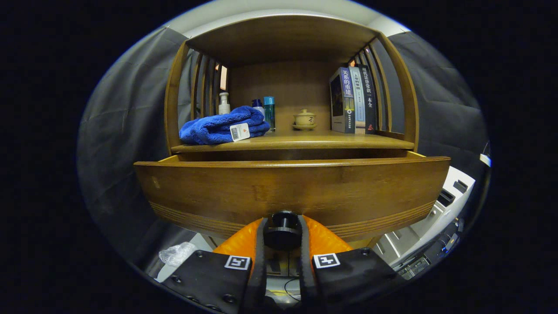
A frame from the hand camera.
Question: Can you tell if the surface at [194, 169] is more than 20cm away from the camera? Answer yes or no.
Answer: No

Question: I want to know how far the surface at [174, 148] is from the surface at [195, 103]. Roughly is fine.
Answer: 18cm

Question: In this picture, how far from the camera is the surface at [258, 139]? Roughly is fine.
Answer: 28cm

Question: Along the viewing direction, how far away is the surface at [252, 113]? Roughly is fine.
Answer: 31cm

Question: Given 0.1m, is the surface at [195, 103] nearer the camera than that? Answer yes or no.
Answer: No

